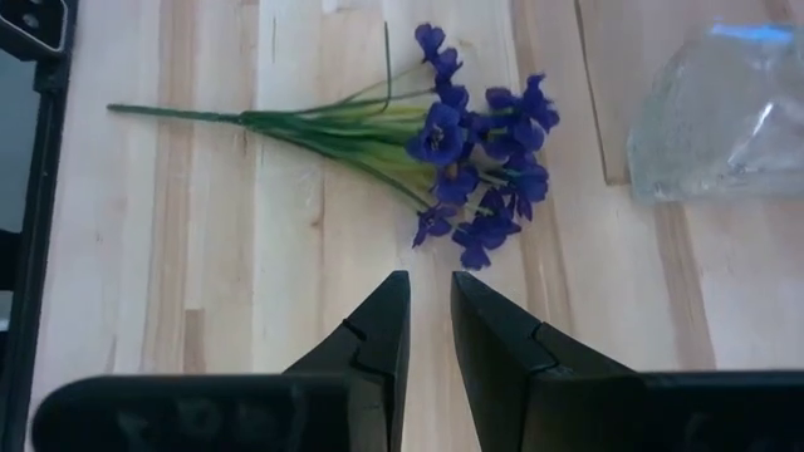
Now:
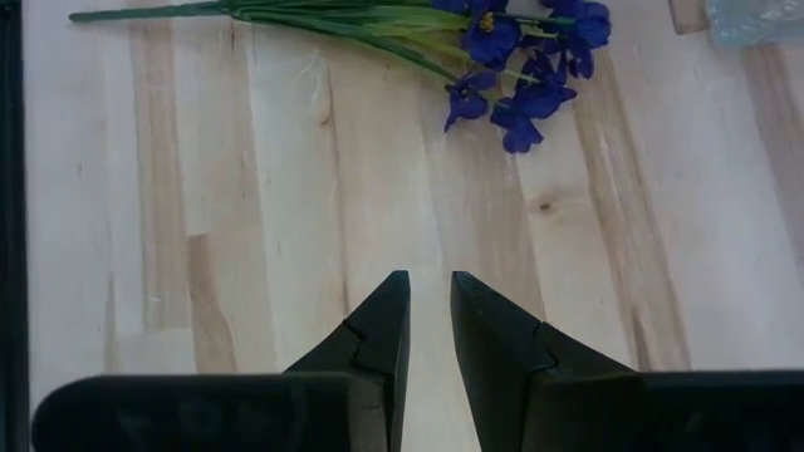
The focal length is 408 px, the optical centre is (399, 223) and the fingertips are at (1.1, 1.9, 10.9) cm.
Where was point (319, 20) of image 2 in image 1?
[319, 143]
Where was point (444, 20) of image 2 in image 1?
[416, 162]
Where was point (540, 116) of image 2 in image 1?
[490, 245]
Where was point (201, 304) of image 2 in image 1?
[192, 370]
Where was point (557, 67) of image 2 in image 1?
[507, 204]
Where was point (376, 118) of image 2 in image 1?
[359, 226]
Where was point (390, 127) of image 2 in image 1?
[369, 235]
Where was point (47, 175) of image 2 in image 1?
[68, 241]
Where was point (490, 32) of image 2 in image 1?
[453, 178]
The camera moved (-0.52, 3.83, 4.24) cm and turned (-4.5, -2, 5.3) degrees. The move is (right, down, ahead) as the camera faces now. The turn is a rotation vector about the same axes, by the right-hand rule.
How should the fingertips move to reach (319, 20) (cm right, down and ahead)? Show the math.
Match in image 1: (319, 143)
Lens distortion: small
Corrected for the turn = (319, 143) rotated by (4.5, 2, -5.3) degrees = (324, 117)
Disparity in y = 117 - 20 = 97 px
Pixels from centre = 117 - 223 = -106 px
Depth = (focal length * move down - pixels from centre * move ahead) / disparity = (408 * 3.83 - (-106) * 4.24) / 97 = (1562.64 - (-449.44)) / 97 = 2012.08 / 97 = 20.7 cm
Right of the camera = (x - centre x) * depth / focal length = (319 - 399) * 20.7 / 408 = -4.1 cm
Down from the camera = (y - centre y) * depth / focal length = (20 - 223) * 20.7 / 408 = -10.3 cm
From the fingertips = (right, down, depth) - fingertips = (-4.1, -10.3, 20.7) - (1.1, 1.9, 10.9) = (-5.2, -12.2, 9.8) cm
Would the fingertips close on that exact spot? no
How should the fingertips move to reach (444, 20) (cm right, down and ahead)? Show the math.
Match in image 1: (416, 162)
Lens distortion: small
Corrected for the turn = (416, 162) rotated by (4.5, 2, -5.3) degrees = (423, 127)
Disparity in y = 127 - 20 = 107 px
Pixels from centre = 127 - 223 = -96 px
Depth = (focal length * move down - pixels from centre * move ahead) / disparity = (408 * 3.83 - (-96) * 4.24) / 107 = (1562.64 - (-407.04)) / 107 = 1969.68 / 107 = 18.4 cm
Right of the camera = (x - centre x) * depth / focal length = (444 - 399) * 18.4 / 408 = 2.0 cm
Down from the camera = (y - centre y) * depth / focal length = (20 - 223) * 18.4 / 408 = -9.2 cm
From the fingertips = (right, down, depth) - fingertips = (2.0, -9.2, 18.4) - (1.1, 1.9, 10.9) = (0.9, -11.1, 7.5) cm
Would the fingertips close on that exact spot? no
